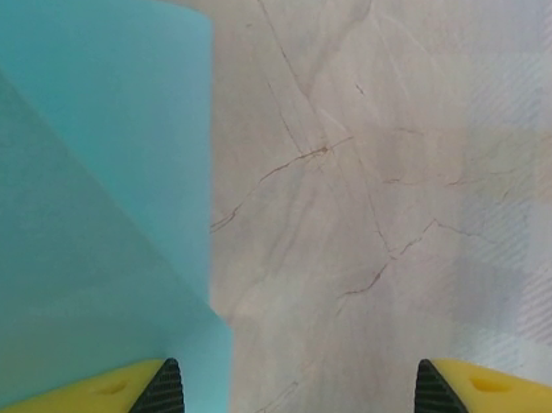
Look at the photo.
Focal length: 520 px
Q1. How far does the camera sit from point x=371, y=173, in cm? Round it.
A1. 16 cm from the camera.

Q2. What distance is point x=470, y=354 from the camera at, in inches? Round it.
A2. Approximately 10 in.

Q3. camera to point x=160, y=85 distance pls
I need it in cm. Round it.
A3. Maybe 9 cm.

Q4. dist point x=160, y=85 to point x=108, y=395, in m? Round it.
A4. That's roughly 0.05 m.

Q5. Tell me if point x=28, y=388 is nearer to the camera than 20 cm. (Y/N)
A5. Y.

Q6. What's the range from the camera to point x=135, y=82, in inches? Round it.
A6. Roughly 3 in from the viewpoint.

